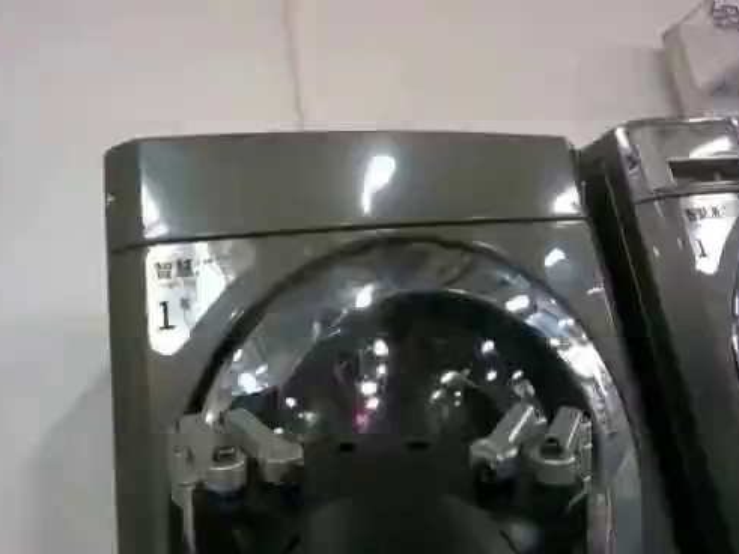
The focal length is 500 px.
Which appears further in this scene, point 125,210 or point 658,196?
point 658,196

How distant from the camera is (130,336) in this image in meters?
0.509

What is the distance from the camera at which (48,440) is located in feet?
3.238

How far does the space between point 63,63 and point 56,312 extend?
643mm

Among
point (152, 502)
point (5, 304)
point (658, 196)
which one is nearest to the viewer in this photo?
point (152, 502)

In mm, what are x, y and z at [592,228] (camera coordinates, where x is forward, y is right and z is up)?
(726, 320, 70)

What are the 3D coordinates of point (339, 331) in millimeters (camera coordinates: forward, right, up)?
(536, -33, -59)

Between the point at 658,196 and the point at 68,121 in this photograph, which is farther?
the point at 68,121

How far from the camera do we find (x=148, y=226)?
0.531 m

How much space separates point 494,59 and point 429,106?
354 mm

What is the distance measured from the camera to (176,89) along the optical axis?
129.8 cm

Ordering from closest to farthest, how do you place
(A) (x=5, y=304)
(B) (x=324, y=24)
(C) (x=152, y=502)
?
1. (C) (x=152, y=502)
2. (A) (x=5, y=304)
3. (B) (x=324, y=24)

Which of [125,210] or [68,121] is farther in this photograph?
[68,121]

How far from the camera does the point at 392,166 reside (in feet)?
2.061

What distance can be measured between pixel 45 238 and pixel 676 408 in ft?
4.128

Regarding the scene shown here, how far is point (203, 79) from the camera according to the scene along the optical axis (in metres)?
1.333

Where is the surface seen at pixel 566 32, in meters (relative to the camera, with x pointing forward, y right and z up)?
(1.882, 0.737, 0.916)

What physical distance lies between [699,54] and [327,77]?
4.936 ft

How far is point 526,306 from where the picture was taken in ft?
2.013

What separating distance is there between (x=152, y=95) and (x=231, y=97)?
7.94 inches

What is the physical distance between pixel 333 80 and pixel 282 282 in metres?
1.098

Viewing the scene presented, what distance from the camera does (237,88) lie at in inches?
53.48

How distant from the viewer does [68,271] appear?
3.573ft
